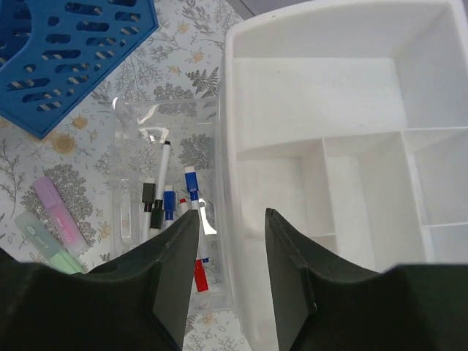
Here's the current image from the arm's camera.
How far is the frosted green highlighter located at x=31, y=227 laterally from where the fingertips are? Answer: Left 0.264 meters.
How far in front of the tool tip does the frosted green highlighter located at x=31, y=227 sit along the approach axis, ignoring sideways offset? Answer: Approximately 0.108 meters.
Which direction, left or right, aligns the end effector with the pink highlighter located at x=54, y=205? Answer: Left.
